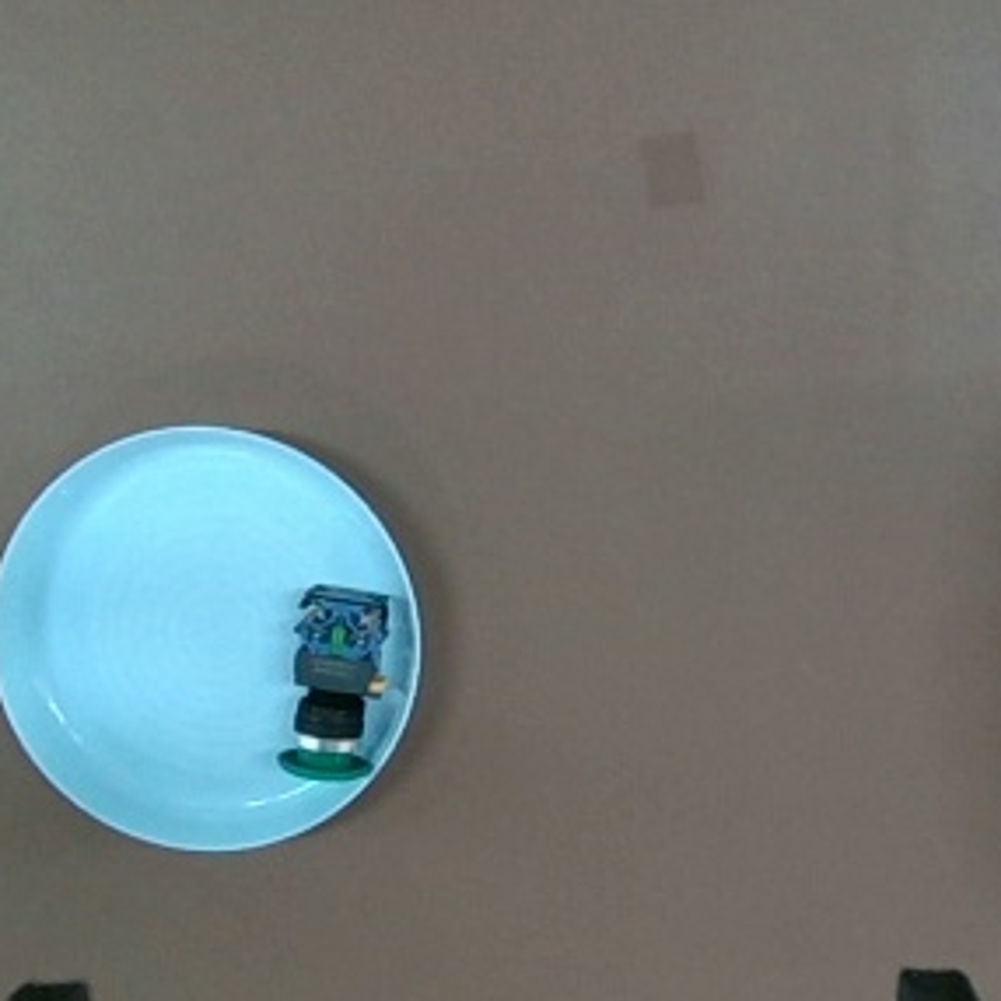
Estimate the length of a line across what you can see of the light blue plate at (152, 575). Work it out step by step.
Physical size ~ 18.3 cm
Edges: (206, 428), (206, 848)
Apparent size = 848 - 428 = 420 px
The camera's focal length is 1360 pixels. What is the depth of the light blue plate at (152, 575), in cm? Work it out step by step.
Distance from the camera = focal length * physical size / apparent size = 1360 * 18.3 / 420 = 59.3 cm
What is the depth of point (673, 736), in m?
0.59
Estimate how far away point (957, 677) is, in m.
0.59
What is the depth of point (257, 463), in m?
0.58
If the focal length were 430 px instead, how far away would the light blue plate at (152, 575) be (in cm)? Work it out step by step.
Distance from the camera = focal length * physical size / apparent size = 430 * 18.3 / 420 = 18.7 cm
